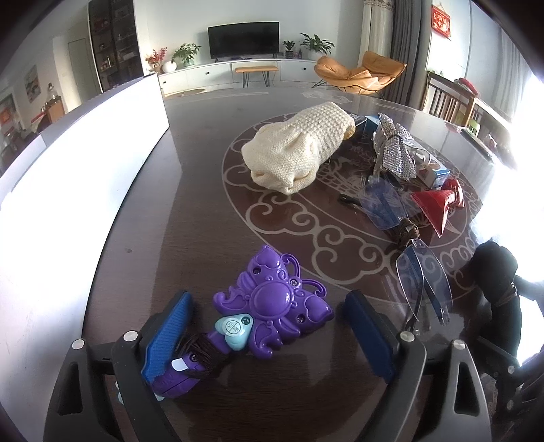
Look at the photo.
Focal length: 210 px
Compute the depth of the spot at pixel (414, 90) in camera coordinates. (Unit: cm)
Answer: 142
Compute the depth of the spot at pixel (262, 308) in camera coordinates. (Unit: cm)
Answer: 10
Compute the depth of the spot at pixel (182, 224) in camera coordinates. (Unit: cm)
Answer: 16
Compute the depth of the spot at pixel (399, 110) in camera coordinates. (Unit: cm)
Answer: 37
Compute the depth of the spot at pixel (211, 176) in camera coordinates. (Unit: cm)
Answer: 19
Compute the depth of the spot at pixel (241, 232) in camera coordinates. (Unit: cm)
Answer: 15
